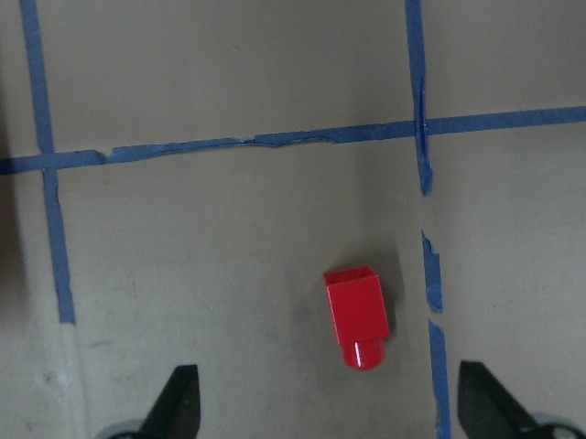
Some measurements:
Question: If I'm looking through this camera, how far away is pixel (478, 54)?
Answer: Approximately 264 mm.

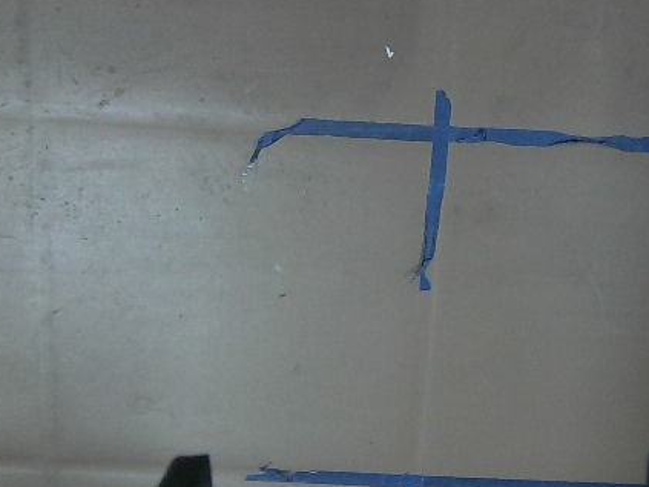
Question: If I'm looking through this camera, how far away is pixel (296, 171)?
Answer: Approximately 443 mm.

